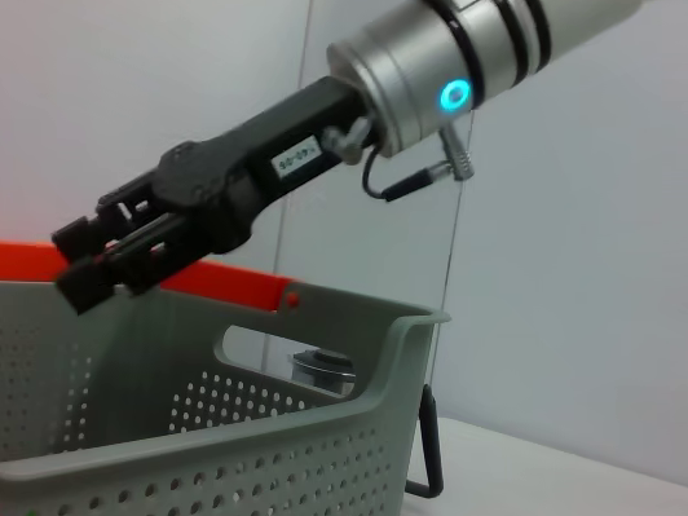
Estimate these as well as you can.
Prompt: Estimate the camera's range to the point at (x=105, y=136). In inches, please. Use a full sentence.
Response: From the lens, the point at (x=105, y=136) is about 20.7 inches away.

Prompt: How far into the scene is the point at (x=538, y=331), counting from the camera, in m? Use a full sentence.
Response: Seen from the camera, the point at (x=538, y=331) lies at a depth of 0.944 meters.

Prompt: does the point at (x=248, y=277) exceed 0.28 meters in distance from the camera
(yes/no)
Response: yes

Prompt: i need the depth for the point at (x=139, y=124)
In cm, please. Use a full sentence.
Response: Seen from the camera, the point at (x=139, y=124) lies at a depth of 54.7 centimeters.

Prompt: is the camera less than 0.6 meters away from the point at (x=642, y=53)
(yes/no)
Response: no

